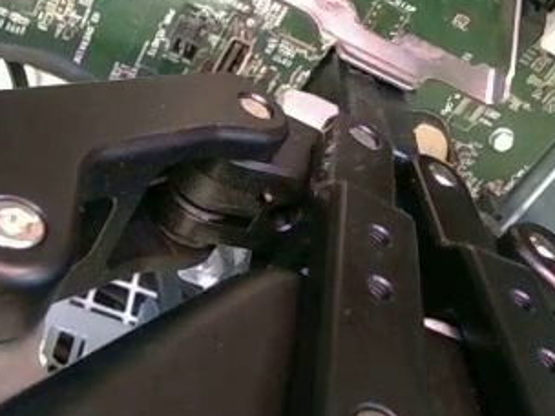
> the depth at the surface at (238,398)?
7.1 centimetres
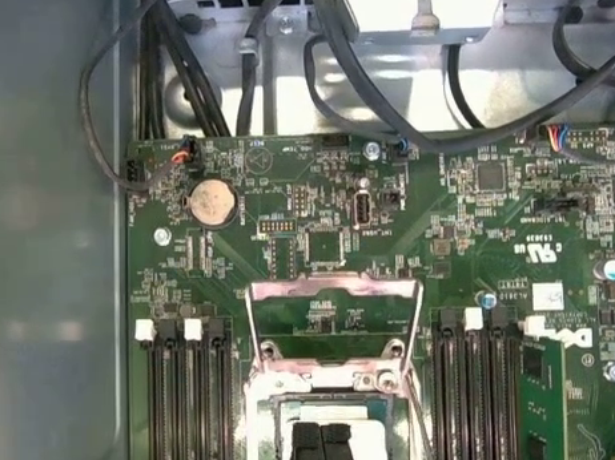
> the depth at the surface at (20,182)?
15.1 centimetres
